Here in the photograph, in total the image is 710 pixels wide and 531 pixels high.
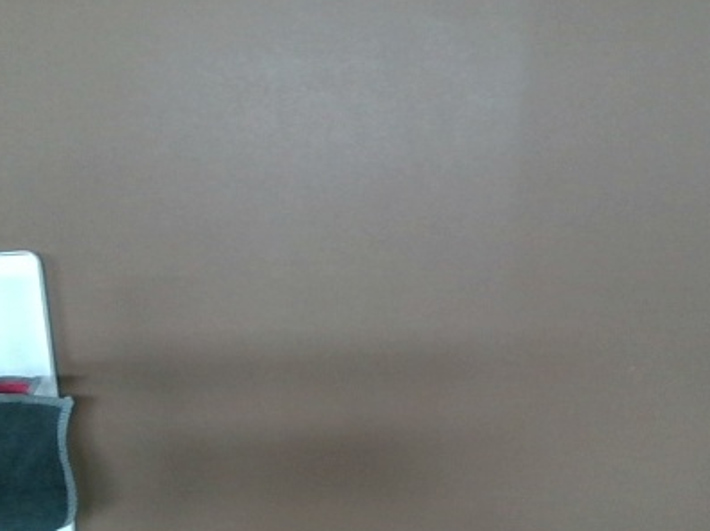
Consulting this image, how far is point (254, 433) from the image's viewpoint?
1.756 ft

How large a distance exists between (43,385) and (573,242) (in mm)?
420

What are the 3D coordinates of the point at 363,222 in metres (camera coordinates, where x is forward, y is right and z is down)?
(0.524, 0.006, -0.032)

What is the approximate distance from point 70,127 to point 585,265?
0.399 m

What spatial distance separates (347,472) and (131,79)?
340 mm

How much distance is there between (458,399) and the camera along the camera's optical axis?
0.542 meters

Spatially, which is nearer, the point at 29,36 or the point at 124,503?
the point at 29,36

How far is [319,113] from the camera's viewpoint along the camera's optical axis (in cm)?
51.4

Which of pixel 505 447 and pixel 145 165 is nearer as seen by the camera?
pixel 145 165

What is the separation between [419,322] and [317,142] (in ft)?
0.513

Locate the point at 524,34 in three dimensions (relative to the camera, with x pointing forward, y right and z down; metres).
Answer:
(0.518, 0.123, -0.167)

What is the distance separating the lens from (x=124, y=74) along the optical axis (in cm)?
50.3

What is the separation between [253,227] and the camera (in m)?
0.519

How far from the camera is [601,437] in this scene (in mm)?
553

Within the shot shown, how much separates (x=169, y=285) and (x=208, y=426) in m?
0.115

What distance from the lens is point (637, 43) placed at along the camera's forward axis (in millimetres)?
524

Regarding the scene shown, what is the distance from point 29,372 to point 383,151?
31.8 cm

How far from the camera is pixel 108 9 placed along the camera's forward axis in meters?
0.498

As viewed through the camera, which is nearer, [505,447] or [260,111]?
[260,111]

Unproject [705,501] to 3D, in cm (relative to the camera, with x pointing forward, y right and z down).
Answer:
(56.4, 28.6, 19.3)

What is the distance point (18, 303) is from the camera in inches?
20.13
